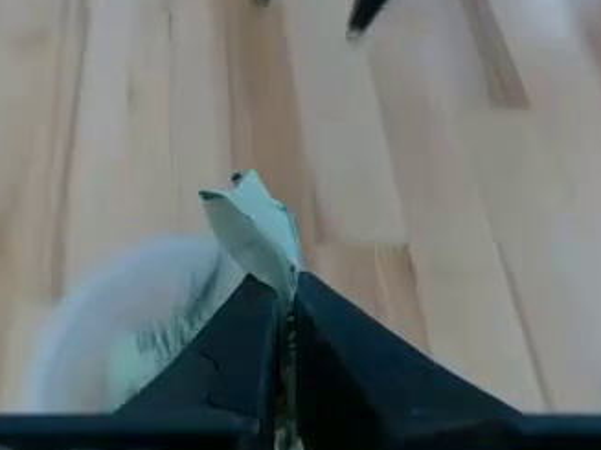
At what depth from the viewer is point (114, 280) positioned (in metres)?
0.196

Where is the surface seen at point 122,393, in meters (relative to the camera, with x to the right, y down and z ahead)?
(-0.057, 0.053, 0.185)

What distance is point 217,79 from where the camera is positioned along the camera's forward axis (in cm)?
31.2

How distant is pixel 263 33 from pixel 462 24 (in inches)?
4.84

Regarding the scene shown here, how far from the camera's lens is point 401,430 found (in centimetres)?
5.8

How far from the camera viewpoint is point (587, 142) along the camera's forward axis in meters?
0.338

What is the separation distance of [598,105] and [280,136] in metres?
0.187

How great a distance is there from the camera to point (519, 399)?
10.25 inches

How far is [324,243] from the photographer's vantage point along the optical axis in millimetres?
277

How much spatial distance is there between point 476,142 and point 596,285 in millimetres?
89

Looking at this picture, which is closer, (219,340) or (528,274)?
(219,340)

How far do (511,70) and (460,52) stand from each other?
0.101 feet

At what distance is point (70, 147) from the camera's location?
0.275m

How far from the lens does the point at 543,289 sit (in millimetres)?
288

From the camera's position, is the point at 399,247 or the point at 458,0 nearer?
the point at 399,247

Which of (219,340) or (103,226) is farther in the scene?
(103,226)

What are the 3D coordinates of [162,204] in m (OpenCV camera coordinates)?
(-0.064, -0.009, 0.270)
